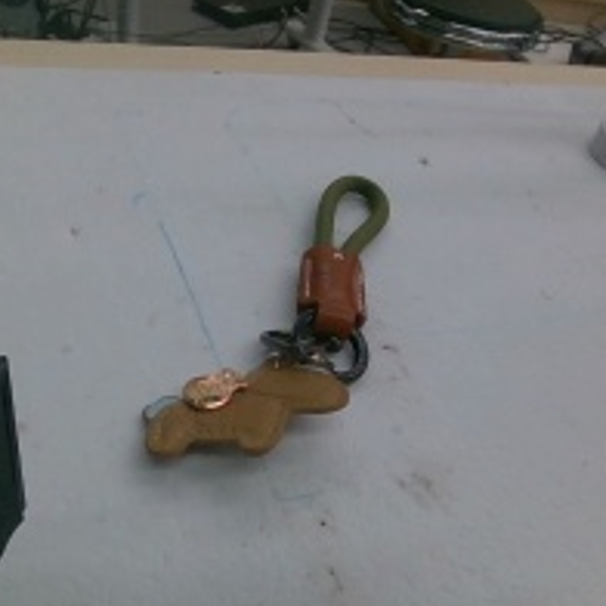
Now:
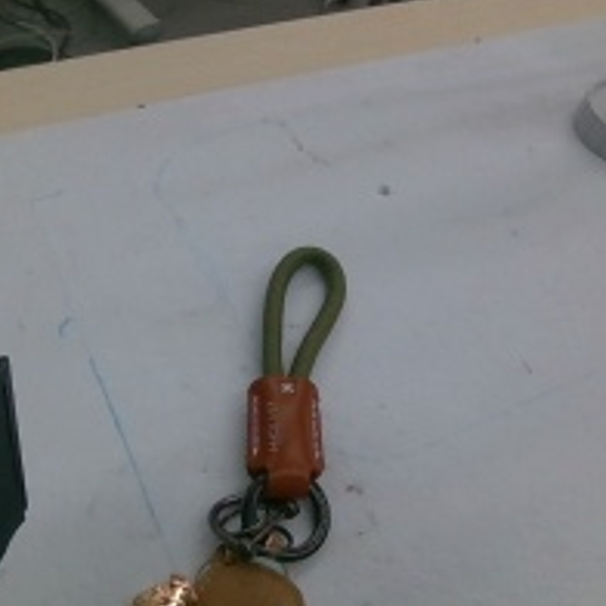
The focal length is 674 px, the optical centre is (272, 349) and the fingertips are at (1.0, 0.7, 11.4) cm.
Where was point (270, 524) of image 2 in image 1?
[315, 348]
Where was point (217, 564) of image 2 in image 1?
[266, 369]
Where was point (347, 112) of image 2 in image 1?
[394, 106]
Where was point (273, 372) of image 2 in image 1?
[325, 245]
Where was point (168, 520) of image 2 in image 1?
[220, 340]
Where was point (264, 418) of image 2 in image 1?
[316, 272]
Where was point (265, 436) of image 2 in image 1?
[317, 283]
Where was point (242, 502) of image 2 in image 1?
[291, 330]
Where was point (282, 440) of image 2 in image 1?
[331, 290]
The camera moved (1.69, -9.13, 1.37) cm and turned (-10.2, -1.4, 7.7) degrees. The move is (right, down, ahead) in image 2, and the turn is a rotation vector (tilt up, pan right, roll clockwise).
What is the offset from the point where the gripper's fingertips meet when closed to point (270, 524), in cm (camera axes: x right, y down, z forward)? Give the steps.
Match in image 1: (315, 348)
Lens distortion: small
Corrected for the turn = (315, 348) rotated by (10.2, 1.4, -7.7) degrees = (324, 220)
Disparity in y = 220 - 524 = -304 px
Pixels from centre = 220 - 349 = -129 px
Depth = (focal length * move down - pixels from centre * move ahead) / disparity = (674 * (-9.13) - (-129) * 1.37) / (-304) = (-6153.62 - (-176.73)) / (-304) = -5976.89 / (-304) = 19.7 cm
Right of the camera = (x - centre x) * depth / focal length = (270 - 272) * 19.7 / 674 = -0.1 cm
Down from the camera = (y - centre y) * depth / focal length = (524 - 349) * 19.7 / 674 = 5.1 cm
From the fingertips = (right, down, depth) - fingertips = (-0.1, 5.1, 19.7) - (1.0, 0.7, 11.4) = (-1.1, 4.4, 8.3) cm
Between the fingers? no
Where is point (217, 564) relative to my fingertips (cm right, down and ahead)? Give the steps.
Match in image 1: (266, 369)
Lens distortion: small
Corrected for the turn = (266, 369) rotated by (10.2, 1.4, -7.7) degrees = (277, 248)
Disparity in y = 248 - 564 = -316 px
Pixels from centre = 248 - 349 = -101 px
Depth = (focal length * move down - pixels from centre * move ahead) / disparity = (674 * (-9.13) - (-101) * 1.37) / (-316) = (-6153.62 - (-138.37)) / (-316) = -6015.25 / (-316) = 19.0 cm
Right of the camera = (x - centre x) * depth / focal length = (217 - 272) * 19.0 / 674 = -1.6 cm
Down from the camera = (y - centre y) * depth / focal length = (564 - 349) * 19.0 / 674 = 6.1 cm
From the fingertips = (right, down, depth) - fingertips = (-1.6, 6.1, 19.0) - (1.0, 0.7, 11.4) = (-2.6, 5.4, 7.6) cm
Between the fingers? no
